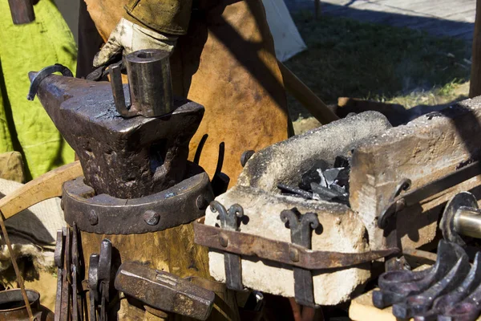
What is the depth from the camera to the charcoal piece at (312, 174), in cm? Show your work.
Edge pixels: (325, 160), (302, 188)
Real size across the view: about 5.8 cm
Apparent size = sqrt((325 - 302)^2 + (188 - 160)^2) = 36 px
Focal length: about 1230 px
Distance = focal length * real size / apparent size = 1230 * 5.8 / 36 = 198.2 cm
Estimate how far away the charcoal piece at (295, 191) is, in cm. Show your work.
Edge pixels: (277, 187), (313, 195)
Real size across the view: about 5.7 cm
Apparent size = sqrt((313 - 277)^2 + (195 - 187)^2) = 37 px
Distance = focal length * real size / apparent size = 1230 * 5.7 / 37 = 189.5 cm
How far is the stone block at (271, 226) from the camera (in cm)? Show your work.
Edge pixels: (209, 252), (364, 281)
Real size across the view: about 22.7 cm
Apparent size = sqrt((364 - 209)^2 + (281 - 252)^2) = 158 px
Distance = focal length * real size / apparent size = 1230 * 22.7 / 158 = 176.7 cm
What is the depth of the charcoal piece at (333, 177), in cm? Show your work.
Edge pixels: (320, 177), (343, 167)
Real size across the view: about 3.9 cm
Apparent size = sqrt((343 - 320)^2 + (177 - 167)^2) = 25 px
Distance = focal length * real size / apparent size = 1230 * 3.9 / 25 = 191.9 cm
